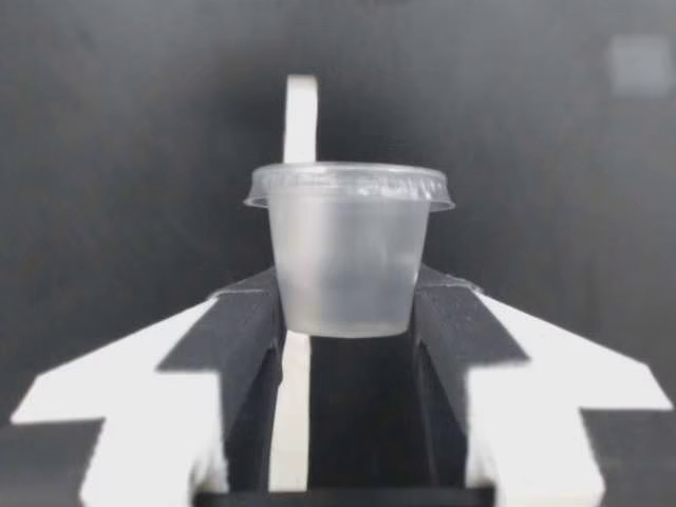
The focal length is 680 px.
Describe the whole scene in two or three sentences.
A small translucent plastic cup with a lid is between the two dark fingers of a gripper, which has white parts on both sides. Behind it is a dark surface with a narrow pale strip running up and down the view. A blurry light grey square patch is visible toward the upper right.
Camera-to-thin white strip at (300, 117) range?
Approximately 19.7 cm
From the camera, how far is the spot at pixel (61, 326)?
Approximately 17.5 cm
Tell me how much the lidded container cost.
I can't tell its price from the photo.
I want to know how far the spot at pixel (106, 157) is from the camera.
Approximately 19.0 cm
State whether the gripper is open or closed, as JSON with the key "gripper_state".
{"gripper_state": "open"}
